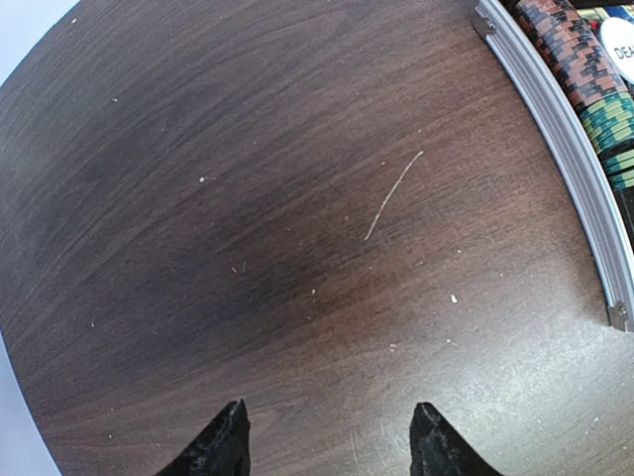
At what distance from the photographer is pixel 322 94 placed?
0.570 feet

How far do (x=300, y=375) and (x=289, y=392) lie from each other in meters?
0.01

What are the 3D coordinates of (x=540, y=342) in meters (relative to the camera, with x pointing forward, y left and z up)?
(0.150, -0.116, -0.051)

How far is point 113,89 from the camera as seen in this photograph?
0.20m

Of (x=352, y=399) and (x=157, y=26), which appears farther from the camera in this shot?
(x=157, y=26)

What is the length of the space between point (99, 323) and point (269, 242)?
5.45 inches

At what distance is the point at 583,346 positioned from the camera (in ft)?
0.48

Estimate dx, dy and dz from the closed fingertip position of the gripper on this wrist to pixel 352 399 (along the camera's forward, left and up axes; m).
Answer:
(0.071, -0.013, -0.027)

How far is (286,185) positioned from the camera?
0.17m

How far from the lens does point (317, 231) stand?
0.17m

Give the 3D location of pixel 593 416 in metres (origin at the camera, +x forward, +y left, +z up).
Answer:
(0.141, -0.164, -0.103)

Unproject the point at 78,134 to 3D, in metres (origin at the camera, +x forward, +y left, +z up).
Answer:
(0.201, 0.193, 0.089)

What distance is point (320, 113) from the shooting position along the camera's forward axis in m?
0.17

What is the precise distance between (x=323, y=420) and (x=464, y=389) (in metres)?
0.08

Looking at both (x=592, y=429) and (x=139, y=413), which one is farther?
(x=139, y=413)

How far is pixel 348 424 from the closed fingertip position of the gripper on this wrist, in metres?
0.08

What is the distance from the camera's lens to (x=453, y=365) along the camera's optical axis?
15.7cm

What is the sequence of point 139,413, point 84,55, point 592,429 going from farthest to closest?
point 84,55 > point 139,413 > point 592,429

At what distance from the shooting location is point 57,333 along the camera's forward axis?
0.20 meters

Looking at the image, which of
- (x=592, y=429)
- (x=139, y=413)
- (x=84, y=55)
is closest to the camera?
(x=592, y=429)

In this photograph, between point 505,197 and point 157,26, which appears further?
point 157,26

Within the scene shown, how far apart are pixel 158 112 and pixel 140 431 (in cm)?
21.7

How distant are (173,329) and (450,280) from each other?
0.16 m

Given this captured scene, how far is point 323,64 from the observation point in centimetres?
17.5

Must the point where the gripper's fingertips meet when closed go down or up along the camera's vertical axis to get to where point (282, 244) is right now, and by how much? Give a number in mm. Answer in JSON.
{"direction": "up", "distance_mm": 55}

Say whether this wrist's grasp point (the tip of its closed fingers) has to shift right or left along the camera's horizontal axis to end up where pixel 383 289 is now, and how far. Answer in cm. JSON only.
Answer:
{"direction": "right", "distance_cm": 2.8}

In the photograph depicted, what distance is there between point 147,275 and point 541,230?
0.751ft
